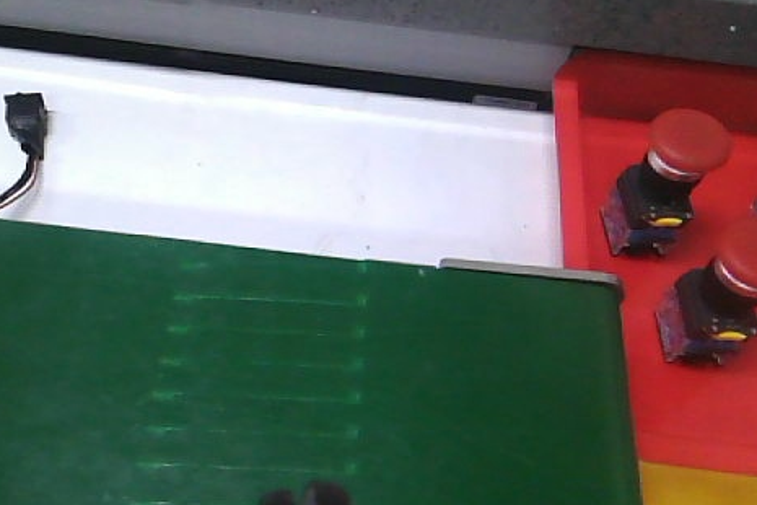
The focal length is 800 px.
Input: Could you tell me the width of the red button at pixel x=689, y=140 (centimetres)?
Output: 3.6 cm
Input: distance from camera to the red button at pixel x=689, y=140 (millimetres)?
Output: 371 mm
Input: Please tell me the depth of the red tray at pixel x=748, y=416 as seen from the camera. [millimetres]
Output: 385 mm
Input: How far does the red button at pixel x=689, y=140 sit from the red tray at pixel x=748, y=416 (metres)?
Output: 0.133 m
